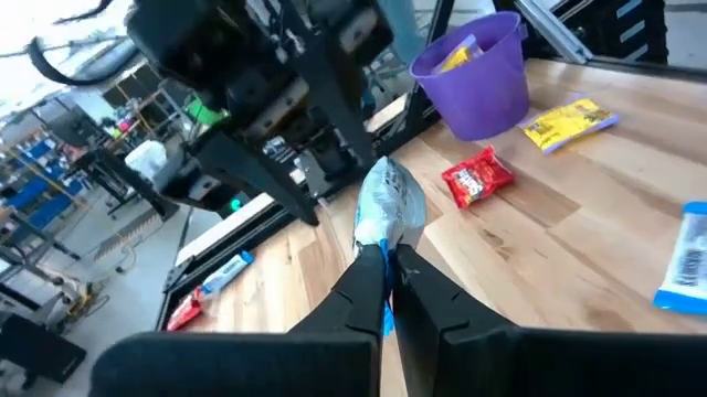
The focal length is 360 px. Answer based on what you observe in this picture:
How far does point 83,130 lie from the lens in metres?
4.709

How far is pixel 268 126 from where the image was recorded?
0.236 meters

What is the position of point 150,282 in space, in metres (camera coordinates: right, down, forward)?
(-1.762, 0.702, 3.056)

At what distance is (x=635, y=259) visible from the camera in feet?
0.894

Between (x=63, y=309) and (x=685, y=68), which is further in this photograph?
(x=63, y=309)

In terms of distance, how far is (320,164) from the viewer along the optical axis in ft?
1.976

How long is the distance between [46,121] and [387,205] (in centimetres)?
594.3

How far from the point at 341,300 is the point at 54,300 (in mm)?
4874

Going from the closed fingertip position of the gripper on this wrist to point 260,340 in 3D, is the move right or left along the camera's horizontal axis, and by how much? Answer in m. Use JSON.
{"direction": "left", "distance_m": 0.019}

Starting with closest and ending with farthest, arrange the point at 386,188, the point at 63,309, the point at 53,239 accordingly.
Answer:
the point at 386,188 < the point at 63,309 < the point at 53,239

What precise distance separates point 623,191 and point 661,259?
0.257 feet

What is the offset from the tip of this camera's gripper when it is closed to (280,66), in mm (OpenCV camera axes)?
(-56, -102, 109)

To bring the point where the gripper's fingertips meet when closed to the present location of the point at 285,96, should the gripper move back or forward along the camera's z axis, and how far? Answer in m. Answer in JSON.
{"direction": "forward", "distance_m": 0.119}

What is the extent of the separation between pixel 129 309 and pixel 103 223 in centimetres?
299.2

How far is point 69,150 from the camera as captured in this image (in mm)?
4606

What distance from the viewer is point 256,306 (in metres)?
0.493

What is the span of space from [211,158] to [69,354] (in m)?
3.430

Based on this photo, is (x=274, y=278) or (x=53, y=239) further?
(x=53, y=239)

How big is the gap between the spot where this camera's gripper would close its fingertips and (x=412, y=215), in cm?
2.0

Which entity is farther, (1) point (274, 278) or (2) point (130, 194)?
(2) point (130, 194)

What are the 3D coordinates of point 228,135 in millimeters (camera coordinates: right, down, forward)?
(-77, -40, 216)

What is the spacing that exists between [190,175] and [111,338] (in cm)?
323.0

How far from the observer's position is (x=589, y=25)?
57.2 centimetres

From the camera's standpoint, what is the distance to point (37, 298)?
3834 millimetres

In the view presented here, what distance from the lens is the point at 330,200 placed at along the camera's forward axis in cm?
59.2

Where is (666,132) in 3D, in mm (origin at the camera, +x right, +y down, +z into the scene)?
(298, -66, 339)

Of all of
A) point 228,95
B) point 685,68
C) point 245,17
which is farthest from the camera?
point 685,68
